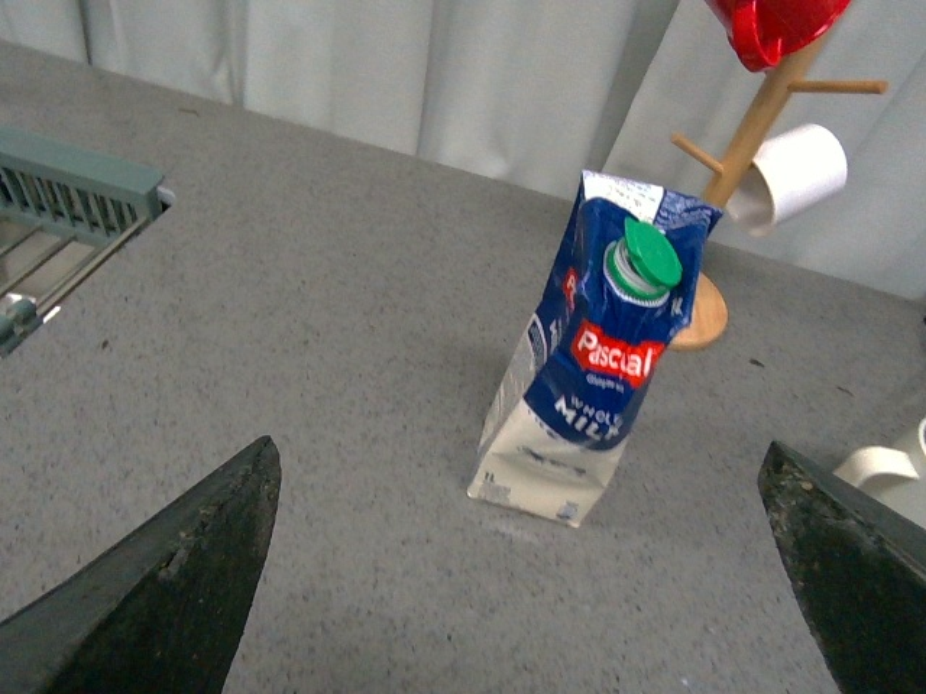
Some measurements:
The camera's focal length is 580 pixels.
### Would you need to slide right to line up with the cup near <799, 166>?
Yes.

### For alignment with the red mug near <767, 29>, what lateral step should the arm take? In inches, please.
right: 6.6

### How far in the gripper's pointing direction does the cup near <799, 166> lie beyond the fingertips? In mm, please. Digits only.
367

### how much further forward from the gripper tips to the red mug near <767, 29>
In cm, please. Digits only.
30.1

